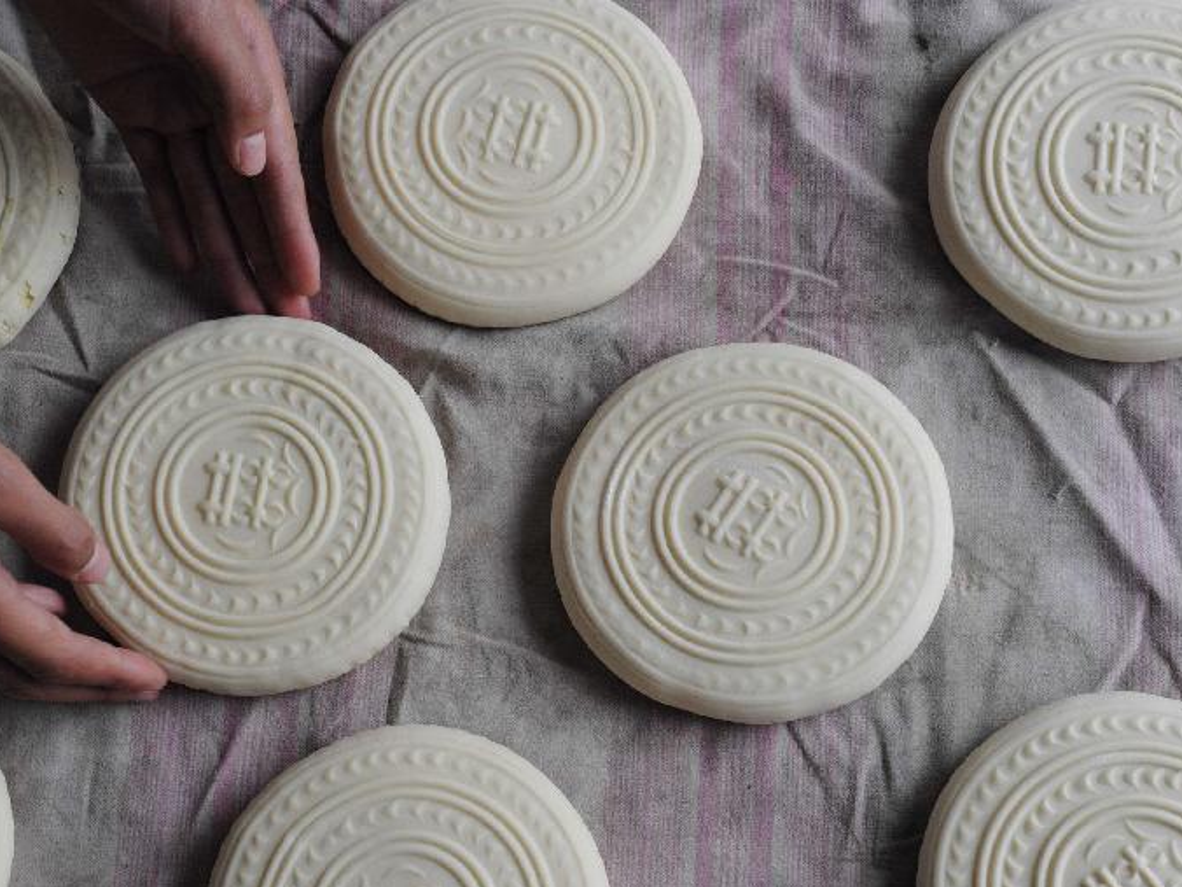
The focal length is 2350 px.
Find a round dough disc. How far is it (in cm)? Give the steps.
Position in the image: (754, 534)
Edges: (551, 534), (950, 530)
Size in the image = √((950 - 551)² + (534 - 530)²) = 399 px
True size ≈ 15.0 cm
Distance from the camera = focal length × true size / size in the image = 2350 × 15.0 / 399 = 88.3 cm
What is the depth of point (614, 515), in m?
0.890
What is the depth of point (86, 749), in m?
0.893
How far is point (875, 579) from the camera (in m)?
0.874
